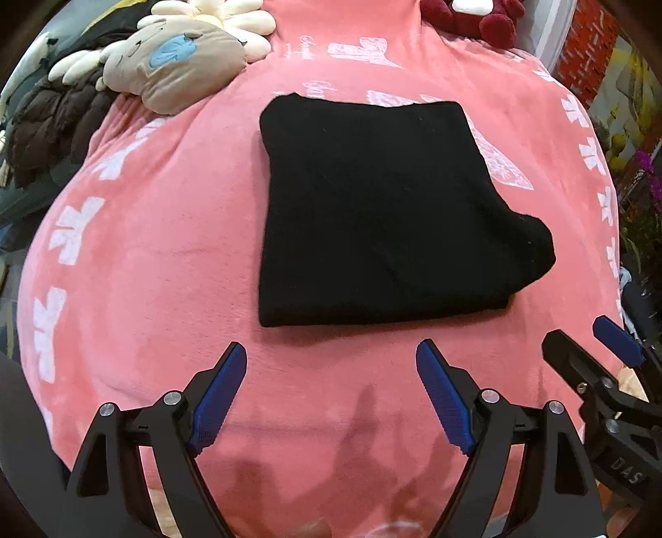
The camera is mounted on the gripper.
From the lens, the folded black knit garment @ (372,215) is about 0.175 m away.
The surface at (435,201) is at a depth of 0.180 m.
The depth of the surface at (267,171) is 0.220 m.
Along the camera's viewing axis, the surface at (445,258) is 0.164 m out.
The surface at (469,268) has a depth from the camera of 0.161 m.
Depth-wise, the surface at (522,154) exceeds the surface at (322,264) by 0.182 m.
